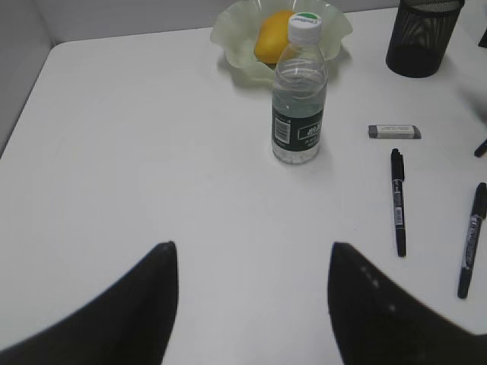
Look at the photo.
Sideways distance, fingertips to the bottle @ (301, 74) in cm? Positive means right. 5.2
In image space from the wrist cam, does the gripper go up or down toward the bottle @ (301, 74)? up
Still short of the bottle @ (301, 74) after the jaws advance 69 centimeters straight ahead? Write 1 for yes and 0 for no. 0
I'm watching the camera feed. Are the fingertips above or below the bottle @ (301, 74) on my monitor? below
